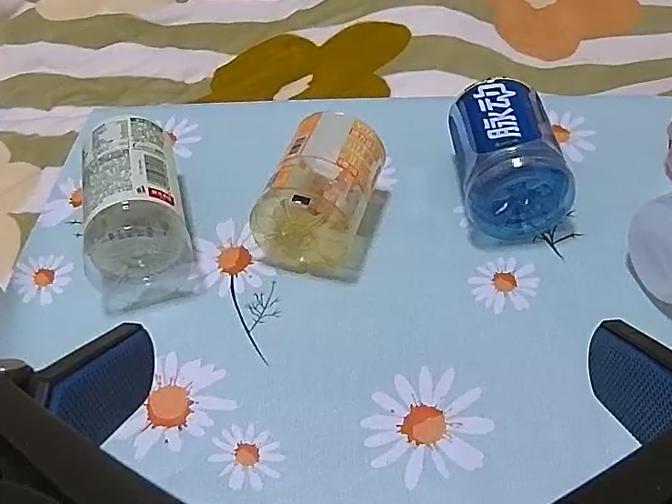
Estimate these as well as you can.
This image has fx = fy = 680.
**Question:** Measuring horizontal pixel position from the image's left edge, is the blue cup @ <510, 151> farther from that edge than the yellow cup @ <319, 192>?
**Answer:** yes

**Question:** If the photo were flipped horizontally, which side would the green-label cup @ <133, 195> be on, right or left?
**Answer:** right

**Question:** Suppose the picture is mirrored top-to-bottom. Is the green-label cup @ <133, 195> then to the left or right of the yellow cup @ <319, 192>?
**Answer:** left

